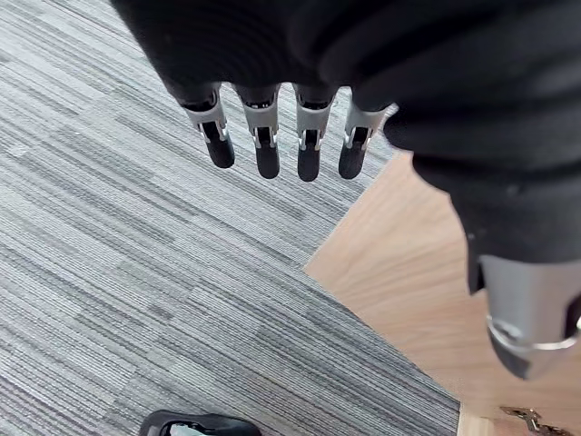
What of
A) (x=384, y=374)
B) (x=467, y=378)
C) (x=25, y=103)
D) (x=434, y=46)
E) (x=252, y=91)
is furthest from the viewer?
(x=25, y=103)

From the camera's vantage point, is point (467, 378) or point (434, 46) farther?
point (467, 378)

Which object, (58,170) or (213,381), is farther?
(58,170)

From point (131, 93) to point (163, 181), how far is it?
29.7 cm

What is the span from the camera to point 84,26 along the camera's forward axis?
80.2 centimetres

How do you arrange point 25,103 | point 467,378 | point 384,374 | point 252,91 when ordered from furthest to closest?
point 25,103 > point 384,374 > point 467,378 > point 252,91

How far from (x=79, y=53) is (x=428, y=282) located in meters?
1.03

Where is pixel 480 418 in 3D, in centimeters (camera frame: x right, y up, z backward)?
(34.5, -36.5, -51.5)

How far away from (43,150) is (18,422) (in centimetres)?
53.3

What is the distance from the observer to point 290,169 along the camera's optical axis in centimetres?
74.2

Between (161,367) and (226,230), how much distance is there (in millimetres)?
289

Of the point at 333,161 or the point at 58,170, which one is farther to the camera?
the point at 333,161

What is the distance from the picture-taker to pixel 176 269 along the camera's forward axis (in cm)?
56.1

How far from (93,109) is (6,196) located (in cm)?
28.1

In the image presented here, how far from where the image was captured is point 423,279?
349mm

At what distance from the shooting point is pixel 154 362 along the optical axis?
18.93 inches

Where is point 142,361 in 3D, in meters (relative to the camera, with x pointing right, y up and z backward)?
(-0.272, -0.237, -0.478)

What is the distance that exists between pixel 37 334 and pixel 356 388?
0.58 m

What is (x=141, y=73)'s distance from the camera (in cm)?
77.2

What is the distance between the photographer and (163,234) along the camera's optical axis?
0.59 m

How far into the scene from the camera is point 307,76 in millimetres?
66

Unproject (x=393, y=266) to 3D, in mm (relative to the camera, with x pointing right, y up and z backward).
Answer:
(129, -55, -370)

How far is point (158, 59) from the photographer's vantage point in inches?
2.54
